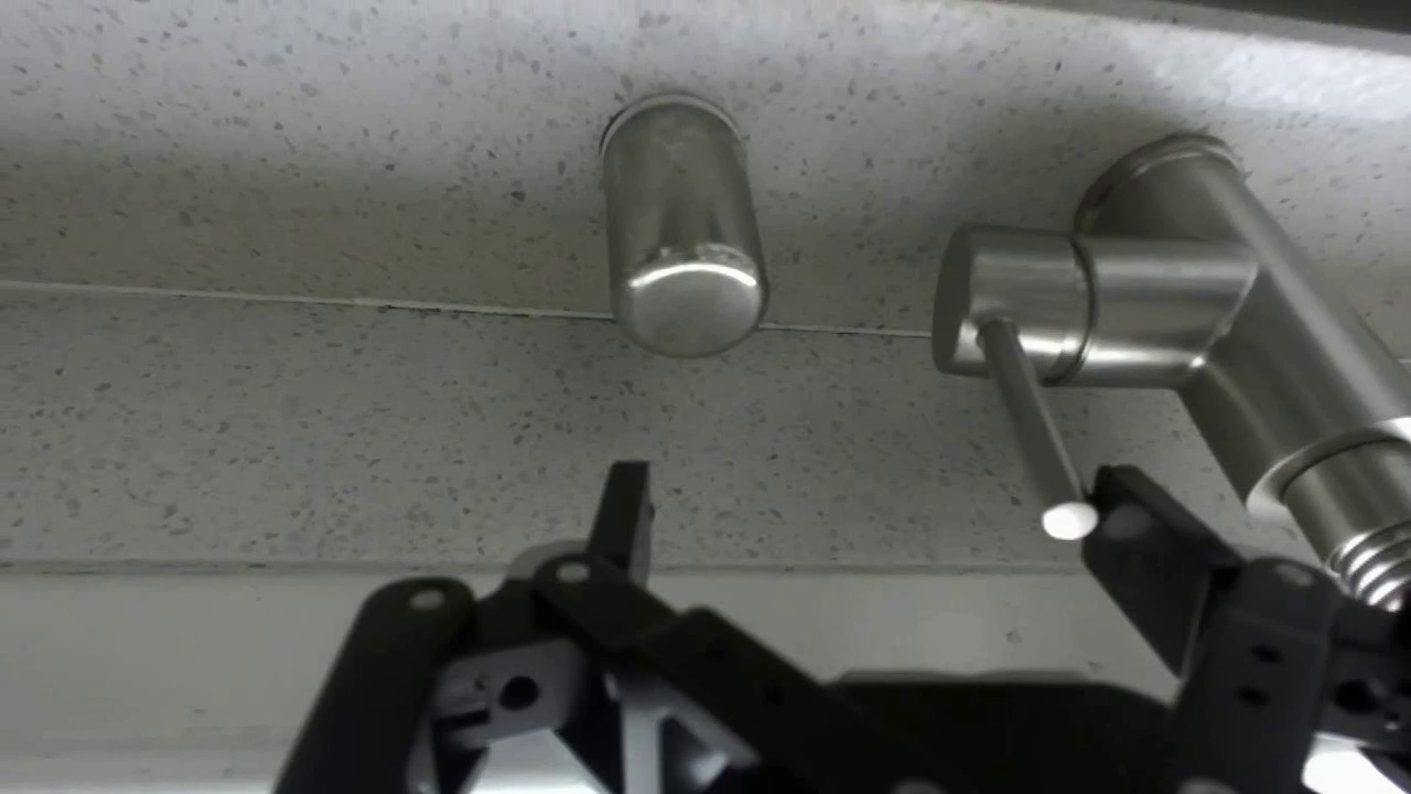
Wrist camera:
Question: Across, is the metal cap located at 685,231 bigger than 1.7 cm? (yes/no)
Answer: yes

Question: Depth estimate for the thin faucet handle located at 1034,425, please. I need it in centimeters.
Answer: That's 18.8 cm.

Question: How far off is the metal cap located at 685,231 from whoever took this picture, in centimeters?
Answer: The camera is 20.7 cm from the metal cap located at 685,231.

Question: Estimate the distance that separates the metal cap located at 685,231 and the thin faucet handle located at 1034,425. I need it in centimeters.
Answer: 9.7 cm

